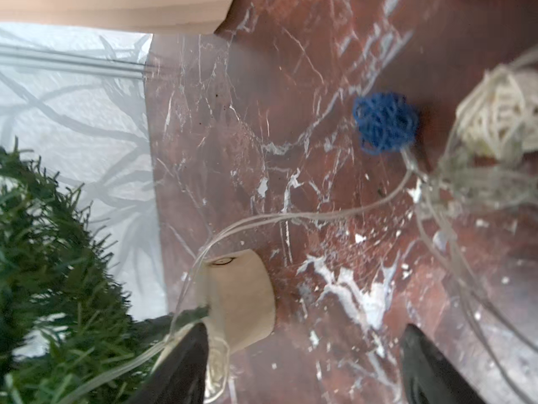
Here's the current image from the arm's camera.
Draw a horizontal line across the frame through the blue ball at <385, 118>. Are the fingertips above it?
no

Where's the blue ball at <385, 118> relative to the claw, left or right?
right

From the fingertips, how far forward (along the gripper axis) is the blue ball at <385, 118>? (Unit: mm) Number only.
59

